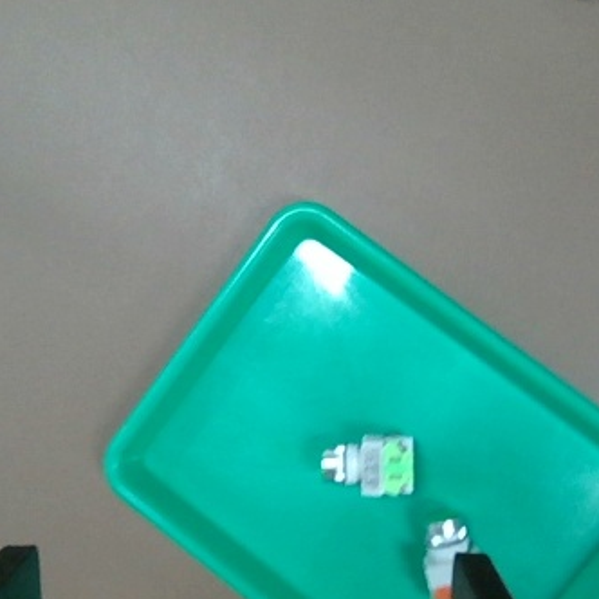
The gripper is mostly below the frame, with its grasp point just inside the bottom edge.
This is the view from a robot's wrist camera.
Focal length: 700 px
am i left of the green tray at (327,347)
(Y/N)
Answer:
Y
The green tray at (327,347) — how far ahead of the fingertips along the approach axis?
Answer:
34.1 centimeters from the fingertips.
